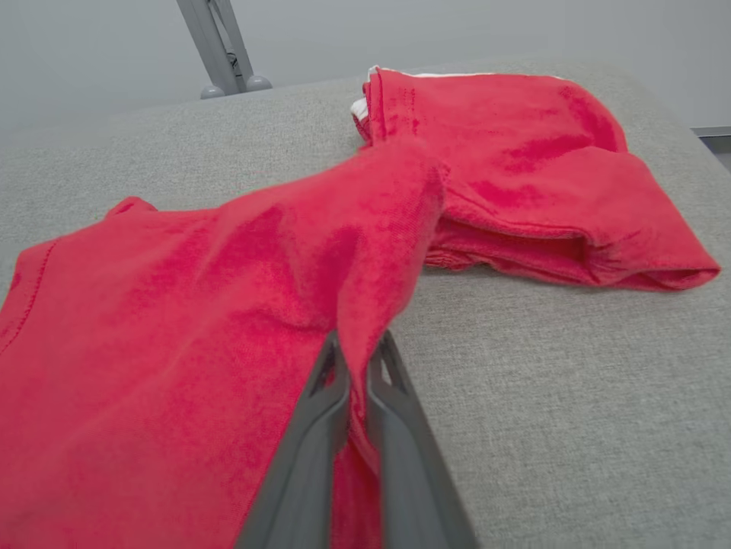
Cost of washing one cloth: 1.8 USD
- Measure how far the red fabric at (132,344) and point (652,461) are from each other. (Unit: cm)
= 21.9
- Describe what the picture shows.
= A gray gripper pinches a piece of red fabric above a gray surface, with another folded red cloth lying nearby.
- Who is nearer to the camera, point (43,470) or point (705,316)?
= point (43,470)
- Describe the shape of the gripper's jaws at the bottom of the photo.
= Long, narrow and tapering
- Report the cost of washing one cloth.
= Washing one cloth costs 1.8 USD.
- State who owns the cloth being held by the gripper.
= Can't tell from the photo
